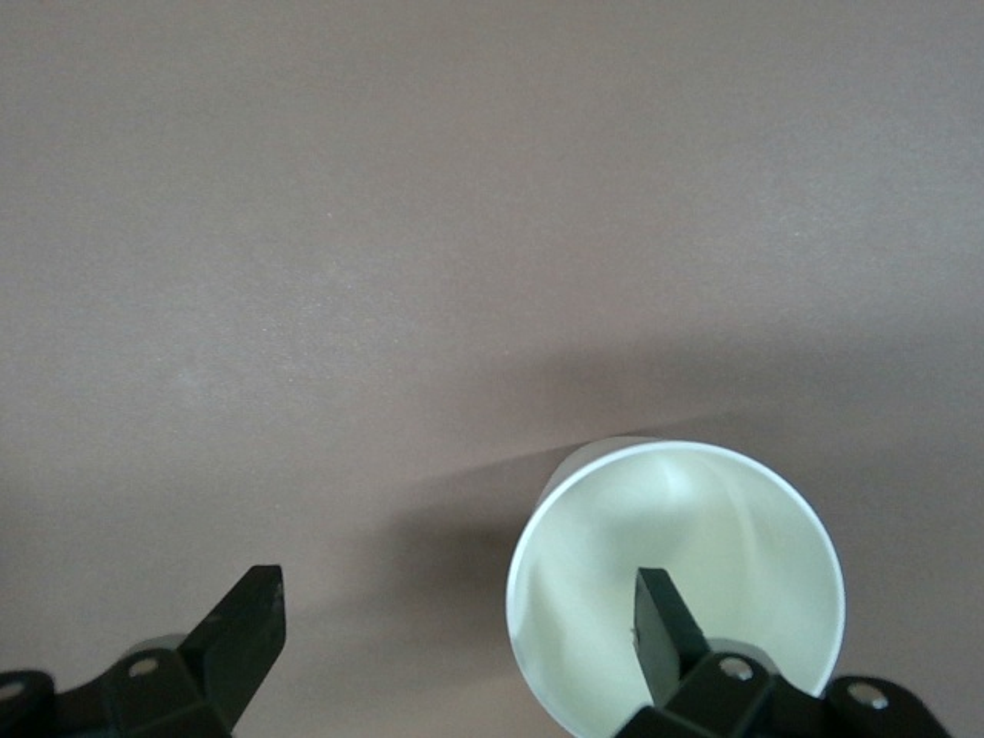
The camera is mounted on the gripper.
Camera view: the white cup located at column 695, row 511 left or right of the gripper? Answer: right
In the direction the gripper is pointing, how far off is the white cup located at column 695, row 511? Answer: 0.052 m
